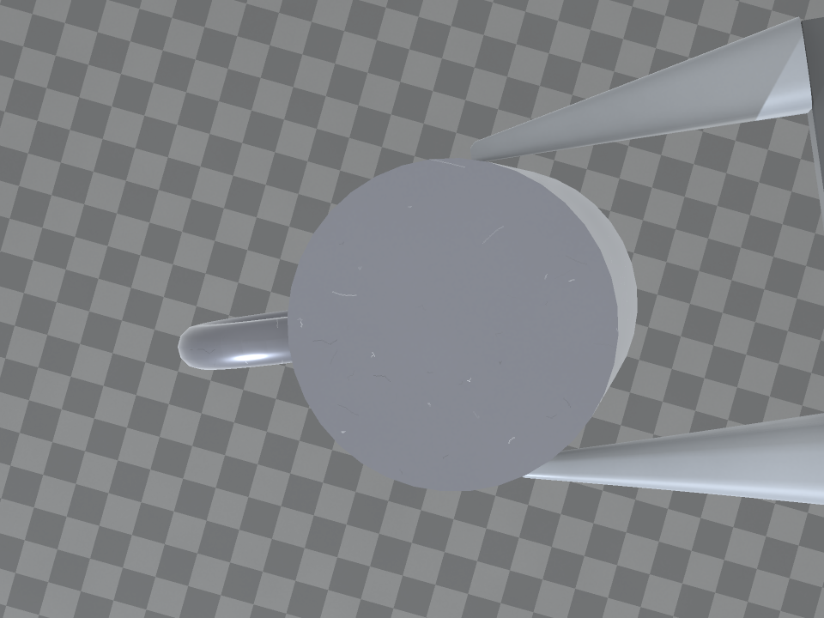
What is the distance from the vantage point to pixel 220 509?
0.64m

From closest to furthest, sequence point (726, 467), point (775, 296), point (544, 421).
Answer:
point (544, 421)
point (726, 467)
point (775, 296)

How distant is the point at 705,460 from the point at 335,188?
250mm

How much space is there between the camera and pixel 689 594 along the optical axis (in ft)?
2.10

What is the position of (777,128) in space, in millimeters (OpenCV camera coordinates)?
(122, -60, 641)

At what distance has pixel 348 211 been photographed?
387 millimetres

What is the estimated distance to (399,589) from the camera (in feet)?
2.10

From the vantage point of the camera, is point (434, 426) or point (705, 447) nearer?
point (434, 426)

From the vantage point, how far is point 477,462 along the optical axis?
386 mm

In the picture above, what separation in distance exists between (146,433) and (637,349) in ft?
0.54

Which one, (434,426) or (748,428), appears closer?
(434,426)

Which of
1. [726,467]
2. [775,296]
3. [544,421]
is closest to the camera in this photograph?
[544,421]

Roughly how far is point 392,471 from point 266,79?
279mm

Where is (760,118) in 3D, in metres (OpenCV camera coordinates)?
(0.076, -0.042, 0.419)

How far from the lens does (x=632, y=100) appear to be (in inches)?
16.48

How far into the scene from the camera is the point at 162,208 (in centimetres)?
64.1

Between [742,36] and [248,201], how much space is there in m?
0.17

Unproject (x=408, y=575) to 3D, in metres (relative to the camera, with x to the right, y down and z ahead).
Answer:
(-0.001, 0.089, 0.640)

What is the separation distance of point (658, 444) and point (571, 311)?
5.7 centimetres

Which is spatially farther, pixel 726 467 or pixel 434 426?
pixel 726 467

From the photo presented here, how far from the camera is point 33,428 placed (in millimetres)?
640

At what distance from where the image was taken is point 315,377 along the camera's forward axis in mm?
390

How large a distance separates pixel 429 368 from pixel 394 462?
0.02m
